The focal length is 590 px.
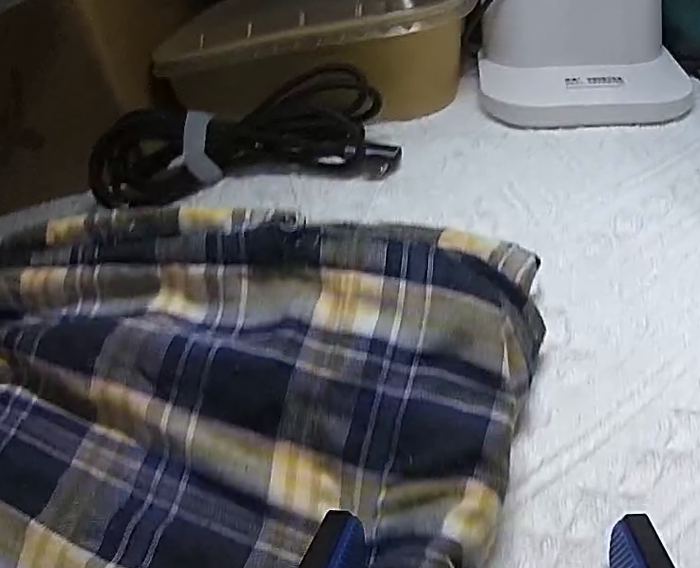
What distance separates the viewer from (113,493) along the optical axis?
0.385 feet

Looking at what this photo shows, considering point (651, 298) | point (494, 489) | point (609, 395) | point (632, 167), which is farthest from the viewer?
point (632, 167)

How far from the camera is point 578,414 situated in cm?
14.0

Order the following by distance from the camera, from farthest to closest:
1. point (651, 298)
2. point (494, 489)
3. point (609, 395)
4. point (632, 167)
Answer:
point (632, 167) → point (651, 298) → point (609, 395) → point (494, 489)

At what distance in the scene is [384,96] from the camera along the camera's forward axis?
0.266 m

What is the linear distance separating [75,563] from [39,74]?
255 mm

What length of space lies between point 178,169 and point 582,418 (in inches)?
8.73

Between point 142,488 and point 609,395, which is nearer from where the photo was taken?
point 142,488

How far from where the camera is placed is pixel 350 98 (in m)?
0.257

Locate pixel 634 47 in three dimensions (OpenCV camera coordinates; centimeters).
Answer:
(13.3, -12.4, 25.3)

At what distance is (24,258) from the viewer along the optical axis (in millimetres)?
163

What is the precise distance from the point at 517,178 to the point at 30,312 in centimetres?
17.9

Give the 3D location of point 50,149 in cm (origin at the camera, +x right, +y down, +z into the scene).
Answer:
(-17.5, -8.2, 30.2)

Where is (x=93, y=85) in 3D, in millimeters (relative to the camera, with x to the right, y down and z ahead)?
(-135, -104, 270)

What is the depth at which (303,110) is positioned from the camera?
257 mm

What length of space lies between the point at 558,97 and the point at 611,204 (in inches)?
2.87

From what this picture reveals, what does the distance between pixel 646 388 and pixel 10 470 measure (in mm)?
163

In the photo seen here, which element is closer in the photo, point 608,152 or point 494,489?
point 494,489

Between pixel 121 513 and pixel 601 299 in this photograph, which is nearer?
pixel 121 513

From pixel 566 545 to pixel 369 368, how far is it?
0.196 feet

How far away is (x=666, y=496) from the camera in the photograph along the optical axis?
11.6 cm

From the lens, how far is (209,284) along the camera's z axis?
144 millimetres

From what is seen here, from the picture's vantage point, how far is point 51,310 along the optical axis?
155mm
